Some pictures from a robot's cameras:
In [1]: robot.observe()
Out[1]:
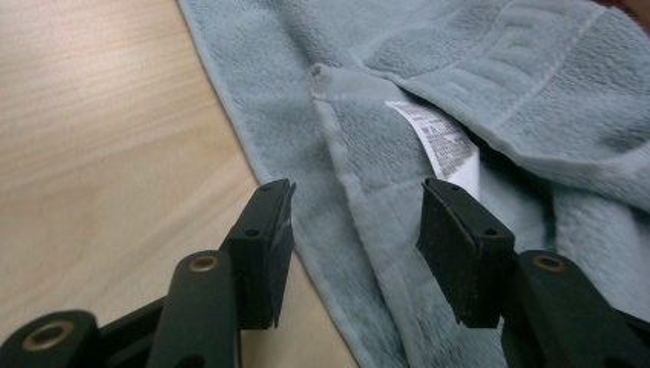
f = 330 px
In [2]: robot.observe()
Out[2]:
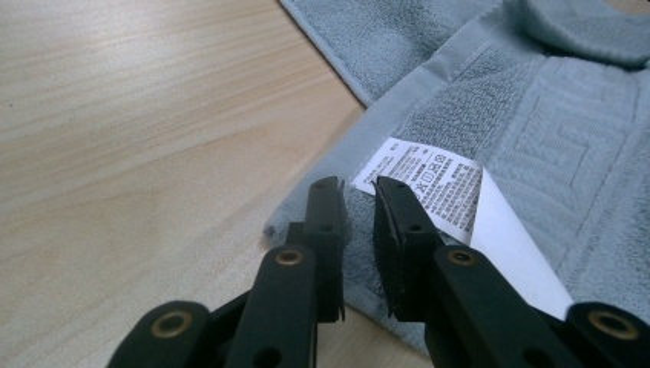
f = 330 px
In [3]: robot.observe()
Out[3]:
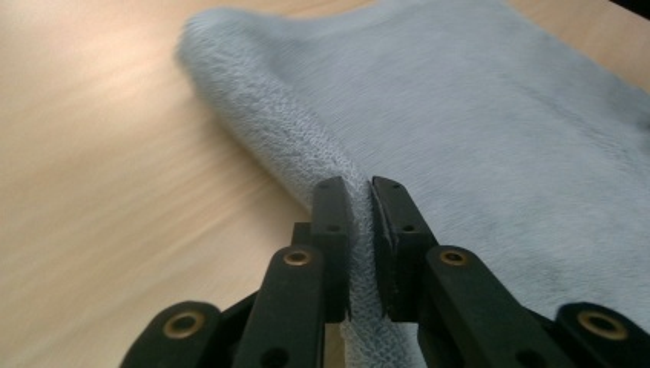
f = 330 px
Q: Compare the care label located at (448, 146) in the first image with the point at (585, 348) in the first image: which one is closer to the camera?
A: the point at (585, 348) in the first image
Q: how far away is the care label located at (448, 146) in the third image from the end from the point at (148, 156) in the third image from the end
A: 13.2 cm
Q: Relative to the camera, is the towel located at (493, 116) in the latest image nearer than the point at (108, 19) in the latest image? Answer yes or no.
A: no
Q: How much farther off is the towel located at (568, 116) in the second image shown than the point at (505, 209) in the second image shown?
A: 5.8 cm
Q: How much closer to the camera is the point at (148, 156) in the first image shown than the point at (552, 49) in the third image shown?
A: 14.8 cm
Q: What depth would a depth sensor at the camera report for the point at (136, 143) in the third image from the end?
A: 13.7 cm
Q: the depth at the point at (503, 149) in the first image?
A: 15.5 cm
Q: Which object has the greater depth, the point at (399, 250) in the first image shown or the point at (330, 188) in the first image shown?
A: the point at (330, 188) in the first image shown
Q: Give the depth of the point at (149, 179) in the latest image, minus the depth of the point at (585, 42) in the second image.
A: -7.0 cm
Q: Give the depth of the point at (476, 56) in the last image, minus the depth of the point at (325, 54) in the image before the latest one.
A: 8.1 cm
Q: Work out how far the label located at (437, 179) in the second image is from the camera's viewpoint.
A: 12.0 cm
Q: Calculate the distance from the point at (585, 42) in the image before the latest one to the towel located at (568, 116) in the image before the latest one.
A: 7.3 cm
